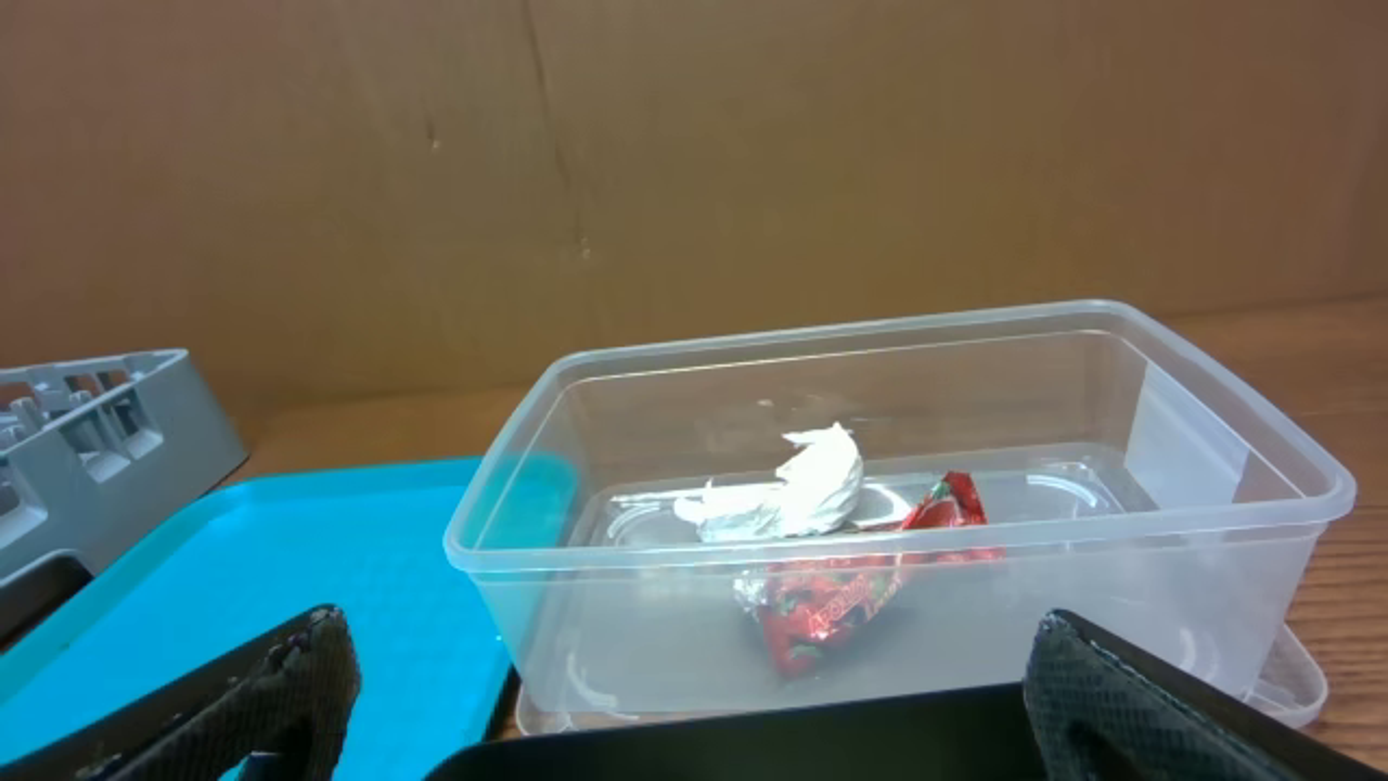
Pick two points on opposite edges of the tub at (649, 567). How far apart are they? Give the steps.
Actual size: about 30.4 cm
Edge pixels: (451, 521), (1347, 511)
Size in the image = sqrt((1347 - 451)^2 + (521 - 511)^2) = 896 px
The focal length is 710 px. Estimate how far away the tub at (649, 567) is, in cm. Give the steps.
Distance = focal length * actual size / size in the image = 710 * 30.4 / 896 = 24.1 cm
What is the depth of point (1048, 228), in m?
0.562
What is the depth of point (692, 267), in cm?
60.3
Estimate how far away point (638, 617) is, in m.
0.266
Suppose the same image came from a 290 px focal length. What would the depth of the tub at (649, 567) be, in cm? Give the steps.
Distance = focal length * actual size / size in the image = 290 * 30.4 / 896 = 9.8 cm
